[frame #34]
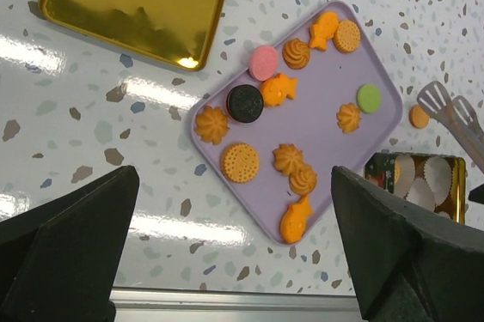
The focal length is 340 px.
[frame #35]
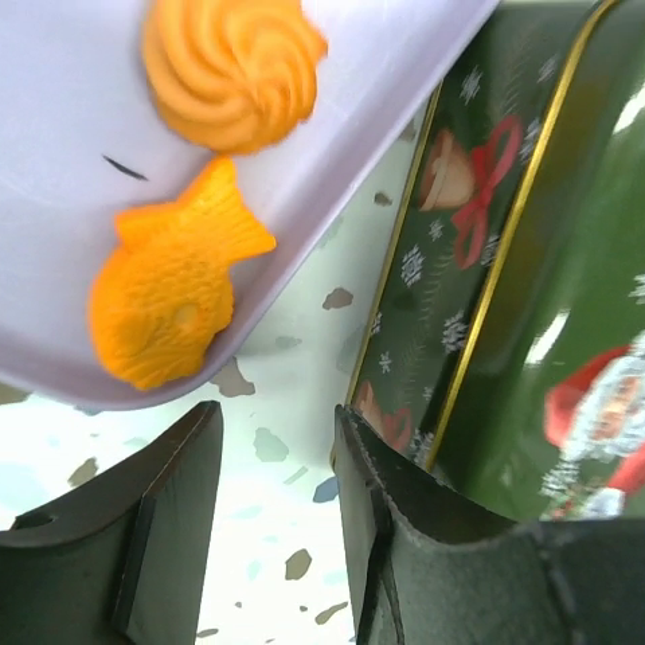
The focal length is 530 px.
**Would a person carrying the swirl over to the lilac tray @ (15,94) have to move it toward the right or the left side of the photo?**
Left

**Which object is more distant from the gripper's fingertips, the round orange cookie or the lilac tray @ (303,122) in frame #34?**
The lilac tray

